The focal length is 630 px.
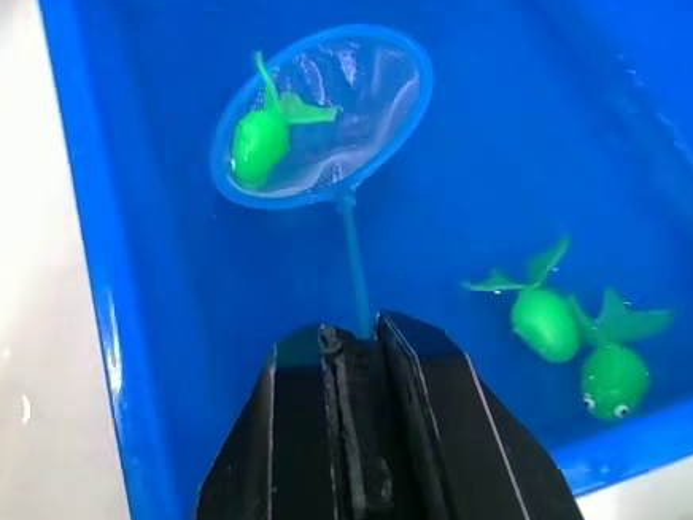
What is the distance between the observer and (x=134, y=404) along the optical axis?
125 mm

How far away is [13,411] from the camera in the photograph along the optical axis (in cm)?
21.9

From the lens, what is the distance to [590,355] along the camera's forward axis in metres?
0.18

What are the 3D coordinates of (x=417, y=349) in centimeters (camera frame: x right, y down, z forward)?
(0.8, 1.1, 7.5)

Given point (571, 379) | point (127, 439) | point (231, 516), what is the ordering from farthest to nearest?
point (571, 379)
point (127, 439)
point (231, 516)

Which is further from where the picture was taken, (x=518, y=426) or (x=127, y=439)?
(x=127, y=439)

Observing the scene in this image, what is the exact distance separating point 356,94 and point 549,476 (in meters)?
0.16

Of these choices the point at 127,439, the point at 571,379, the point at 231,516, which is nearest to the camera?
the point at 231,516

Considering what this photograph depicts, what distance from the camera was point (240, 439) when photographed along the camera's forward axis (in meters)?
0.06

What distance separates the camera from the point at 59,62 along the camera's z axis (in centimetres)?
17.3

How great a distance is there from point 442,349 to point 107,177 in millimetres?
110

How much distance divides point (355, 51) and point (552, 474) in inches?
6.50

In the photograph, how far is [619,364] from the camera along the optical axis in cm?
17.1

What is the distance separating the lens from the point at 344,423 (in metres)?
0.07

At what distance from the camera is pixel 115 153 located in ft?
0.55

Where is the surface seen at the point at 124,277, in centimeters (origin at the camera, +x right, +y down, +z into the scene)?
(-5.1, 0.4, 14.0)

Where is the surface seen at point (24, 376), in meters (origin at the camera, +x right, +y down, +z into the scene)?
(-0.120, 0.043, 0.224)

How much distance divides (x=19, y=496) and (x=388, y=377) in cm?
18.8

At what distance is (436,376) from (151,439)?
0.247ft

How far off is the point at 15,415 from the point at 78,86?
0.12 metres

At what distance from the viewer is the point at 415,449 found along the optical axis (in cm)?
6.4
